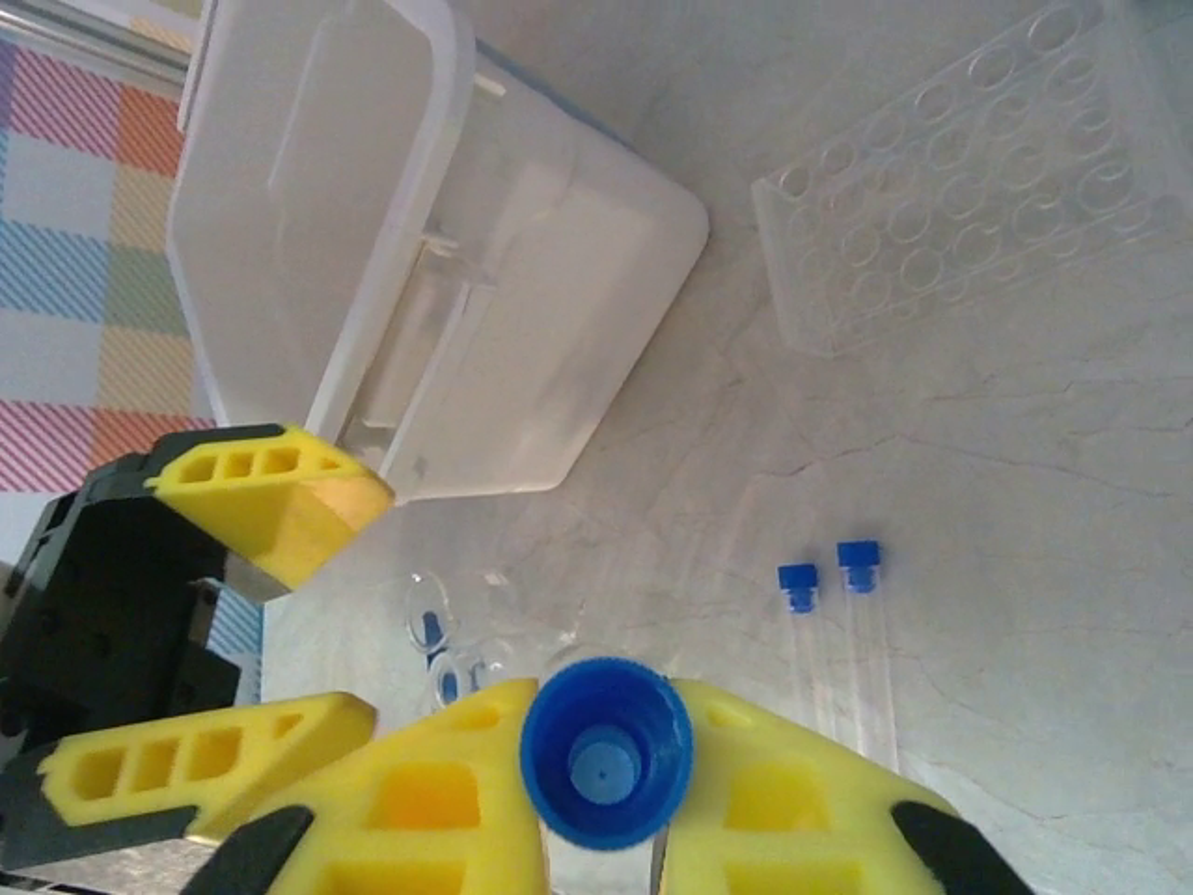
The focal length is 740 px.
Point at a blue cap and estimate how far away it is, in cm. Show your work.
Location: (606, 756)
Endpoints: (606, 659), (606, 849)
Span in pixels = 849 − 659 = 190 px
Real span ≈ 1.8 cm
Distance = focal length × real span / span in pixels = 740 × 1.8 / 190 = 7.0 cm
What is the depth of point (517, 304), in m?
0.313
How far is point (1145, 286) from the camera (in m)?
0.234
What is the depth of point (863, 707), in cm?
29.2
